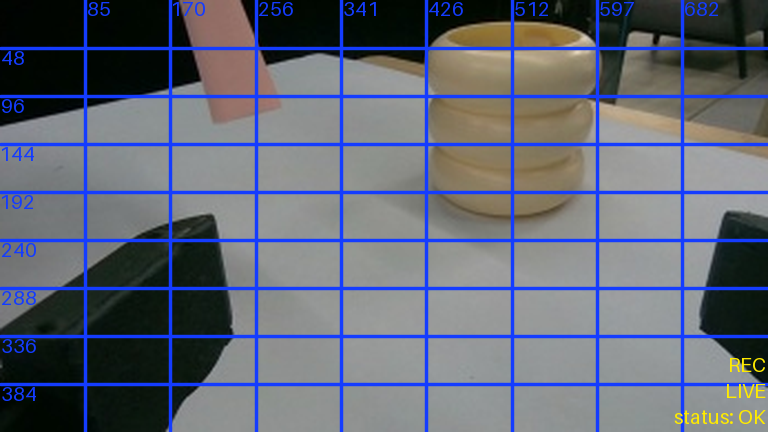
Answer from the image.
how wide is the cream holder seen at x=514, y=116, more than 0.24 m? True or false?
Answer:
False.
